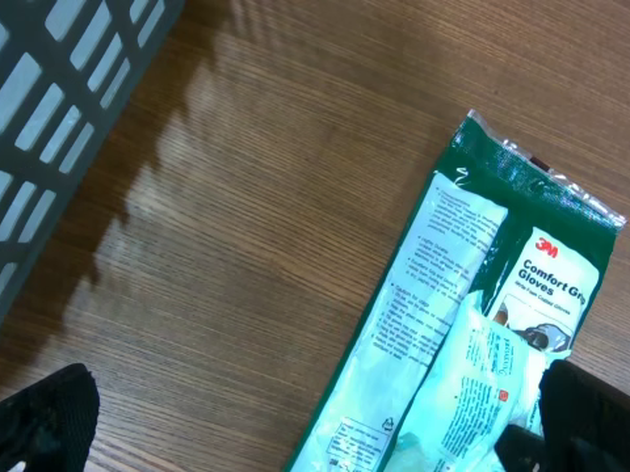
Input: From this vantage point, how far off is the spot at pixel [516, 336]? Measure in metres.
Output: About 0.262m.
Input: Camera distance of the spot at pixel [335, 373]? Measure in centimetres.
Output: The camera is 25.6cm from the spot at pixel [335, 373].
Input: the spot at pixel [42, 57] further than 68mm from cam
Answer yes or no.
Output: Yes
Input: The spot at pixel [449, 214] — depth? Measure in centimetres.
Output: Roughly 26.5cm from the viewpoint.
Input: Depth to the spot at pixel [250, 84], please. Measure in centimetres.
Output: 27.0cm, roughly.
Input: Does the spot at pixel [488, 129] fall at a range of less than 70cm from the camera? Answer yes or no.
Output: Yes
